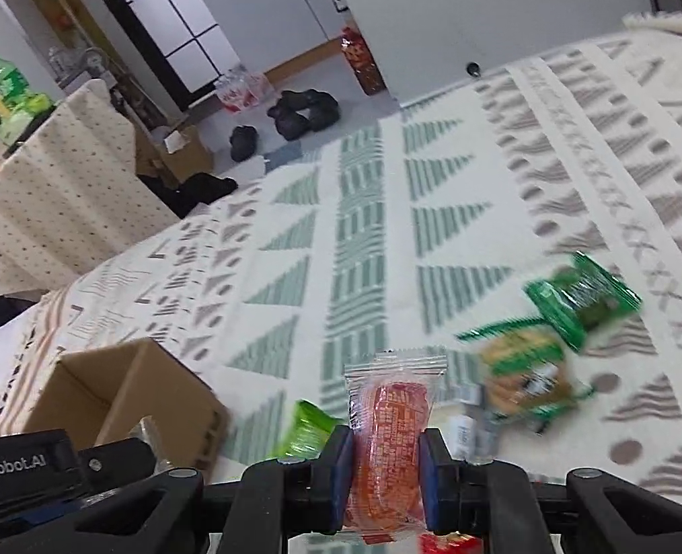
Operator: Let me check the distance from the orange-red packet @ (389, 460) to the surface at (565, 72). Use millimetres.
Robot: 516 mm
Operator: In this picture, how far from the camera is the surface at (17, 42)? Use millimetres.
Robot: 1487 mm
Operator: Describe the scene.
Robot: A black gripper is holding a clear packet with orange-red contents above a pale cloth patterned in green and brown. Several small green packets and an open cardboard box lie on the cloth. Dark shoes and some bags are on the floor in the background.
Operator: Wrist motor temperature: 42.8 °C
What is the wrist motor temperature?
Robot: The wrist motor temperature is 42.8 °C.
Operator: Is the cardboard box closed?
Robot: No, the cardboard box is open.
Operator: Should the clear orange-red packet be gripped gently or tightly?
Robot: Gently
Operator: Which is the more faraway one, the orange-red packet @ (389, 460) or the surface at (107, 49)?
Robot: The surface at (107, 49)
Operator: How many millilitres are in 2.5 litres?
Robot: There are 2500 millilitres in 2.5 litres.
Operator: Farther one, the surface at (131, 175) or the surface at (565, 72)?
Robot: The surface at (131, 175)
